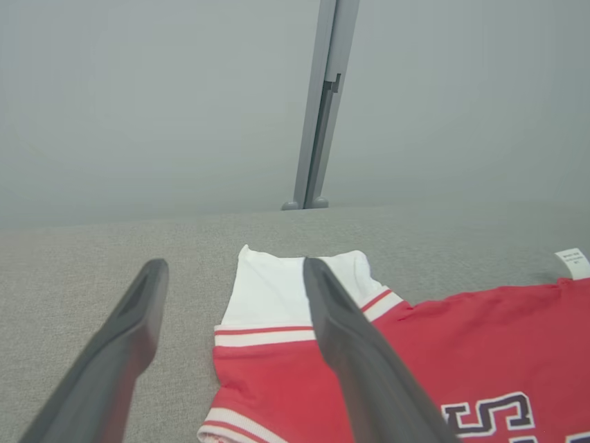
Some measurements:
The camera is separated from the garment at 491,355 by 263 mm.
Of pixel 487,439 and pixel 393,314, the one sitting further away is pixel 393,314.
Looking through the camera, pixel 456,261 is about 378 mm away.
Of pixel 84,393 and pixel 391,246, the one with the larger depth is pixel 391,246.
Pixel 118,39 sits 522 mm from the camera.
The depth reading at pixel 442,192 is 915 mm.
